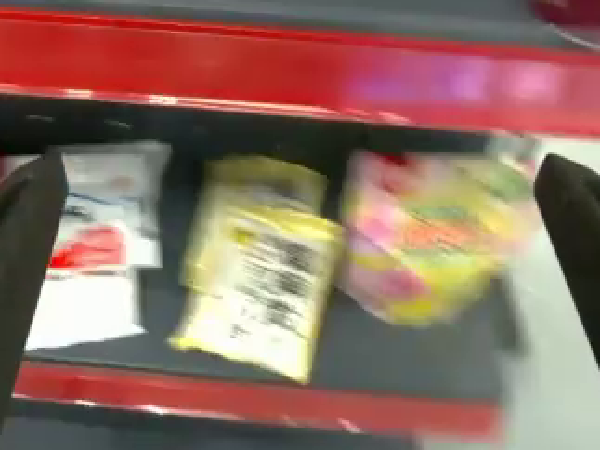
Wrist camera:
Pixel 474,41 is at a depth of 11 inches.
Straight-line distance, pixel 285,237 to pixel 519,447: 28 inches.
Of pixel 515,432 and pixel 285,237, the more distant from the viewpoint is pixel 515,432.
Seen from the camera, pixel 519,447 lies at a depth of 45 inches.
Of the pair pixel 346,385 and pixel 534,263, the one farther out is pixel 534,263.
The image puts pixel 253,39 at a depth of 11 inches.
